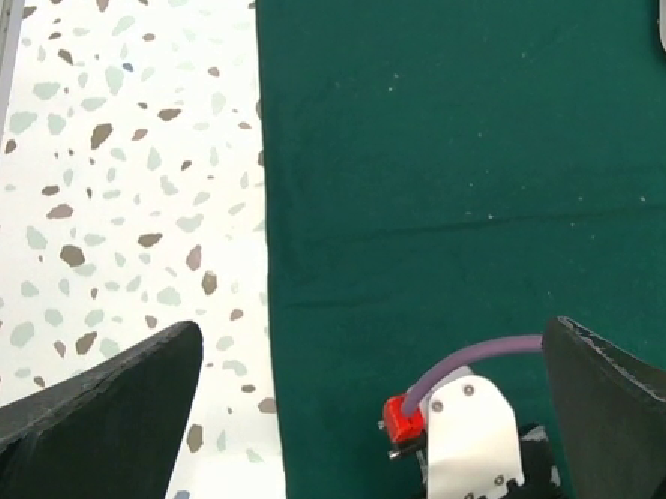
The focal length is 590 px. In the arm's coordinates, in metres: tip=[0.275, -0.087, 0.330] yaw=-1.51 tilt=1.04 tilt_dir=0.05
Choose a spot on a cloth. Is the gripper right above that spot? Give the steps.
Cloth: at (494, 158)
Going straight down, the gripper lands at: (382, 339)
Offset right in the image ≈ 0.092 m
Offset up in the image ≈ 0.149 m
Image right, in the arm's axes = (cos(yaw), sin(yaw)) = (cos(-1.51), sin(-1.51)) = (0.061, -0.998)
Image up, in the arm's axes = (-sin(yaw), cos(yaw)) = (0.998, 0.061)
Move = offset right × image right + offset up × image up = 0.092 × (0.061, -0.998) + 0.149 × (0.998, 0.061) = (0.154, -0.083) m
Goal = tip + move = (0.275, -0.087) + (0.154, -0.083) = (0.429, -0.170) m
Distance to move = √(0.154² + (-0.083)²) = 0.175 m
Lined up (within 0.02 m)? 0.175 ≥ 0.02, so no
